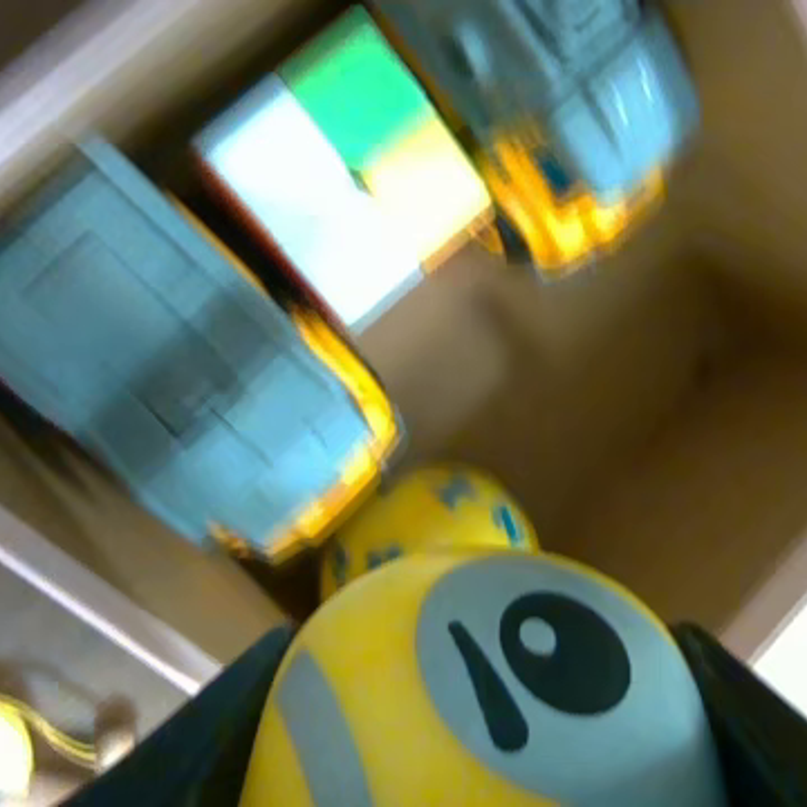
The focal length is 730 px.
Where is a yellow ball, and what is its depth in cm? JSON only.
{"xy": [447, 507], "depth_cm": 19.8}
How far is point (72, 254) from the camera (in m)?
0.139
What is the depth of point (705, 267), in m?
0.268
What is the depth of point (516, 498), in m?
0.259
